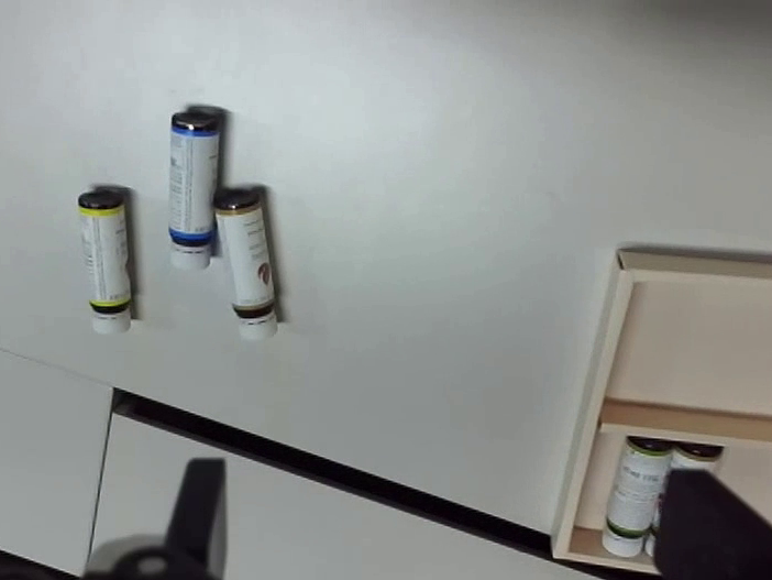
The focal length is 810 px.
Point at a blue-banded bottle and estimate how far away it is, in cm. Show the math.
Pixel: (191, 182)
Opposite edges: (187, 253), (198, 105)
Span in pixels = √((198 − 187)² + (253 − 105)²) = 148 px
Physical span ≈ 7.4 cm
Depth = focal length × physical span / span in pixels = 810 × 7.4 / 148 = 40.5 cm
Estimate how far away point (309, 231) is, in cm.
42.8
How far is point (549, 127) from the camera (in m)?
0.377
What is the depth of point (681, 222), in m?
0.387
